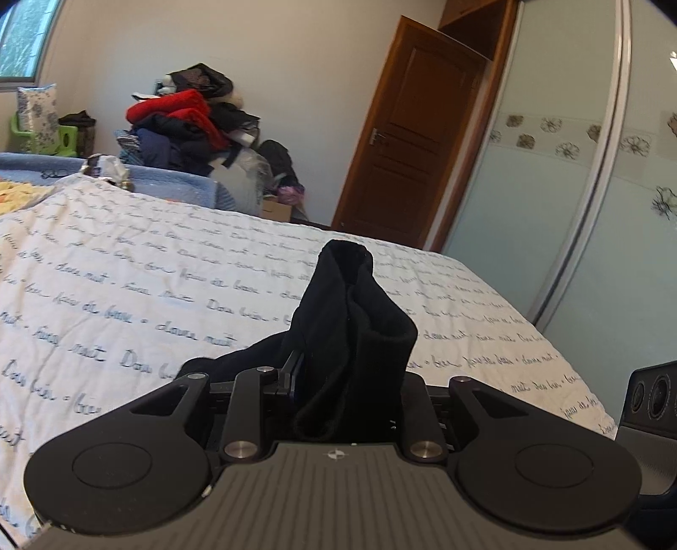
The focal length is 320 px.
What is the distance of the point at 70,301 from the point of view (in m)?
0.285

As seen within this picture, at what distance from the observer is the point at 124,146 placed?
1424mm

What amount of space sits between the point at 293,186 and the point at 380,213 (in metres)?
0.765

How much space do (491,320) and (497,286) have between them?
72.1cm

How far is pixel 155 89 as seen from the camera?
1741mm

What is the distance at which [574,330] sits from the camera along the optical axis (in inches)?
31.51

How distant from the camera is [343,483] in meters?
0.052

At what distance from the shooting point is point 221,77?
171.6 centimetres

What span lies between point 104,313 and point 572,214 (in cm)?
126.9

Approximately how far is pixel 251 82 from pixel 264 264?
2106 mm

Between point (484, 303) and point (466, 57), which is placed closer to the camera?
point (484, 303)

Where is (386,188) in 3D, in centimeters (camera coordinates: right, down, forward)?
(41.3, -77.3, 246.8)

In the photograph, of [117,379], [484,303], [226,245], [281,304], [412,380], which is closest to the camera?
[412,380]

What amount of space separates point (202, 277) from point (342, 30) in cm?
243.7

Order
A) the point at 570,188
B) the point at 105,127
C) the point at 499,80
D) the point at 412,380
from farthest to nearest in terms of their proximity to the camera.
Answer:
the point at 105,127, the point at 499,80, the point at 570,188, the point at 412,380

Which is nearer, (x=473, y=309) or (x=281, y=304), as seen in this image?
(x=281, y=304)

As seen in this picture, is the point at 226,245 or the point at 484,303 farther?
the point at 484,303

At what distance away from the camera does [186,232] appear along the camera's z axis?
0.562 meters

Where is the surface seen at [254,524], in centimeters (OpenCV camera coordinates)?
(-1.4, 4.1, 4.1)

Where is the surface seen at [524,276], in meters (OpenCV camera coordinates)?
(0.733, -0.025, 1.066)

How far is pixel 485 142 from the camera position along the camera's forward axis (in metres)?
1.380

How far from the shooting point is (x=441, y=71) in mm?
2075

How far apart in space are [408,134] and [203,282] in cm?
234.6
